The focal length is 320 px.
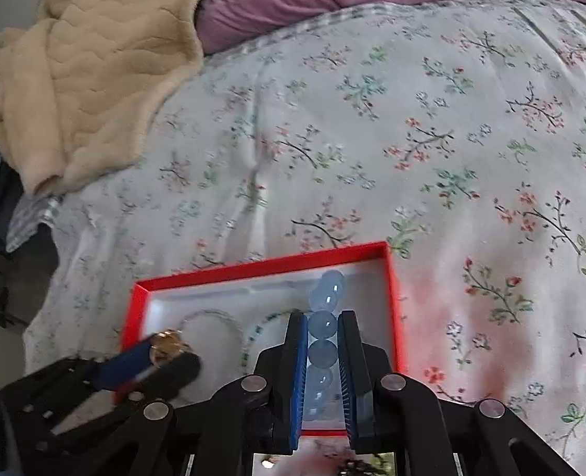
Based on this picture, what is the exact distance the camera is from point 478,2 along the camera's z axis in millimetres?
299

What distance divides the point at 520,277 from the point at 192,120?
379 millimetres

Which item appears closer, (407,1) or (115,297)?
(115,297)

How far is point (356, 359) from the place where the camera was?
0.09 metres

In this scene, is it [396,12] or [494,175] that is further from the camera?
[396,12]

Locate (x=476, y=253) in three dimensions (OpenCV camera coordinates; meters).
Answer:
(0.117, 0.010, 0.181)

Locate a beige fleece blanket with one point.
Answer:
(98,55)

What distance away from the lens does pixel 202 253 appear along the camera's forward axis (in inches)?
10.89

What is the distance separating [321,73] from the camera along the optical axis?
297 millimetres

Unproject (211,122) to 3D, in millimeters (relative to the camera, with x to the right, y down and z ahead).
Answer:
(-97, -133, 348)

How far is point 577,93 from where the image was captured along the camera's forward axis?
0.588ft

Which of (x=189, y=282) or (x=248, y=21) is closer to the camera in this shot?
(x=189, y=282)

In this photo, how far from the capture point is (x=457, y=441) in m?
0.06

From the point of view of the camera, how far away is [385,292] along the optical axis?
0.16 metres

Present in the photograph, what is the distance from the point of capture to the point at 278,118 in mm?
300

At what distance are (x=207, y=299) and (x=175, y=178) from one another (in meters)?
0.21

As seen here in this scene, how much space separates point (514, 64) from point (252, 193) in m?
0.28

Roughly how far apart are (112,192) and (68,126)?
0.31 meters
